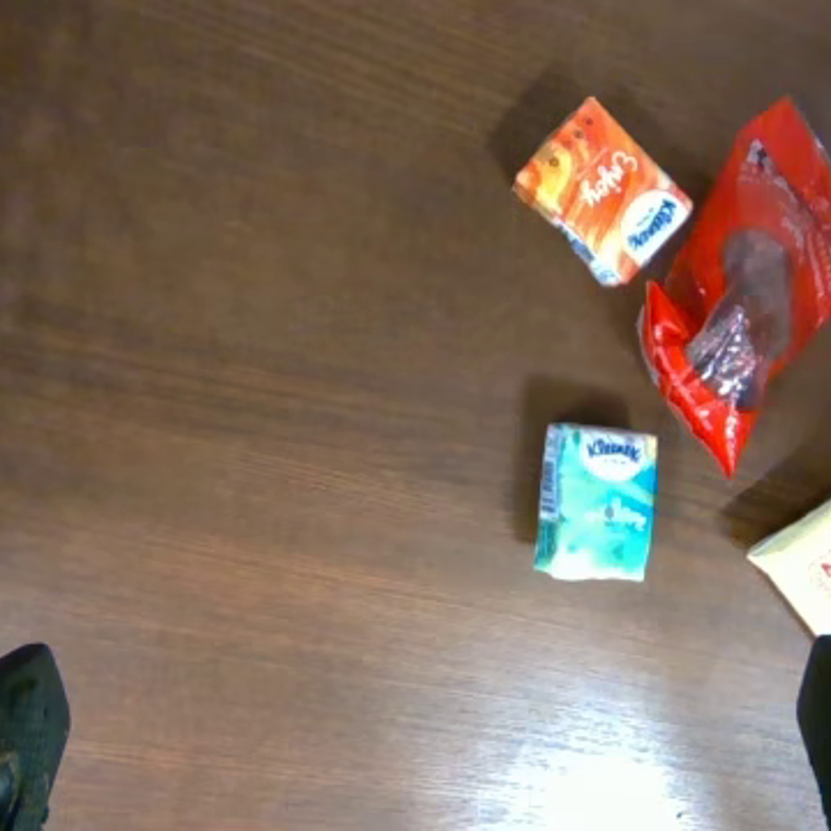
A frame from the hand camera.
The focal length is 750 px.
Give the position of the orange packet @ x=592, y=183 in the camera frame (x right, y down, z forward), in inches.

(2.8, -4.3, 13.8)

